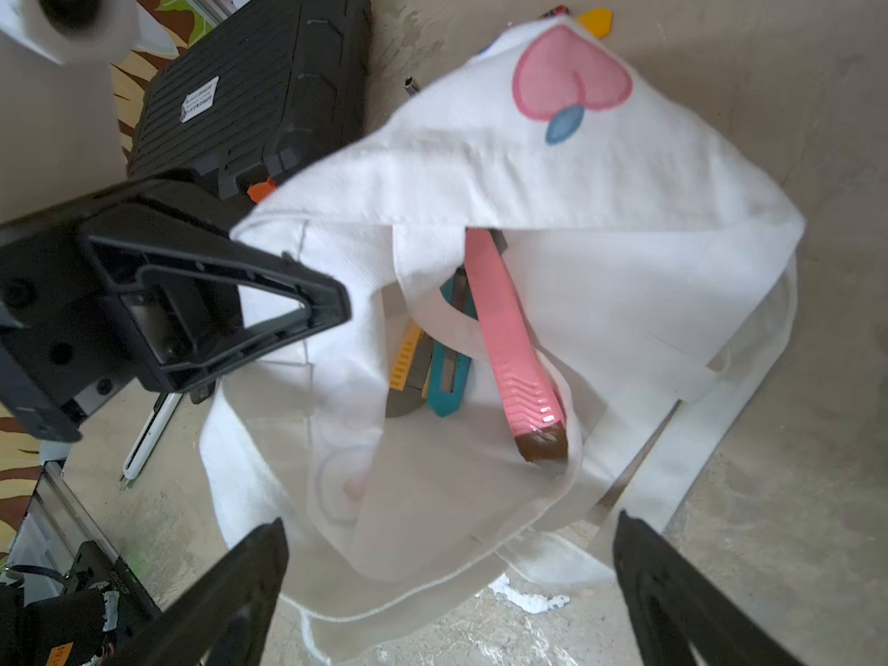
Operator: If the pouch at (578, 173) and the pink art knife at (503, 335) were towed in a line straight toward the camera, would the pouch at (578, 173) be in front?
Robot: yes
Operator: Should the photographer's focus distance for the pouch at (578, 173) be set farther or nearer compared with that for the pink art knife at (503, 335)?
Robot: nearer
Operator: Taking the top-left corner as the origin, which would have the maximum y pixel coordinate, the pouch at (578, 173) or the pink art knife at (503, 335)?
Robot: the pink art knife
